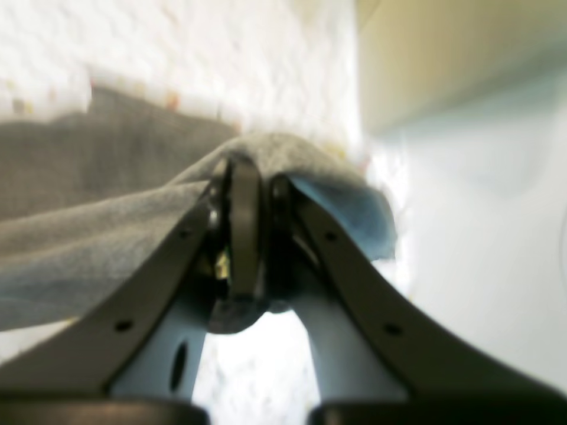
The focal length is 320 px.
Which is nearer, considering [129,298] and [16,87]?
[129,298]

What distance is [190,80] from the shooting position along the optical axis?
295mm

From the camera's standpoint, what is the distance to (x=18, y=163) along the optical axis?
269mm

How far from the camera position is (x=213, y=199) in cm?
9.5

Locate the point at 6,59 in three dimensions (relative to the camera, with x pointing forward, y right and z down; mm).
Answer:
(277, -257, -143)

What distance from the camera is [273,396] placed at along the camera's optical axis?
13.46 inches

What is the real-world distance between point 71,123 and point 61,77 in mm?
51

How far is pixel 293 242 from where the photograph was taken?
0.09 m

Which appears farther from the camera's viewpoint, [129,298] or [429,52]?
[429,52]

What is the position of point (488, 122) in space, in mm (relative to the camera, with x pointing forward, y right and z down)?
(328, 196, -87)

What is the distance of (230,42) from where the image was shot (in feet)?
0.96

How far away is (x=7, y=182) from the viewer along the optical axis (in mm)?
270

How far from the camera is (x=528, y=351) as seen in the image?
1.175ft

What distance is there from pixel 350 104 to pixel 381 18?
0.275 feet

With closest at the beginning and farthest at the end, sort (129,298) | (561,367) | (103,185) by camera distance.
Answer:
(129,298), (103,185), (561,367)

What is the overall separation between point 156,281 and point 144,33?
29.8 centimetres

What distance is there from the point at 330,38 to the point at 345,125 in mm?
79

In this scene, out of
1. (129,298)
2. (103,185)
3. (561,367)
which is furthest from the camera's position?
(561,367)

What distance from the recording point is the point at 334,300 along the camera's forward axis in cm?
6.8

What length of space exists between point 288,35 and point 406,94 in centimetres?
12.4

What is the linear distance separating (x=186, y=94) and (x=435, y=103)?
23.6 cm

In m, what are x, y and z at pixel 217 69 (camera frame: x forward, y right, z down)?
(0.296, -0.062, -0.132)
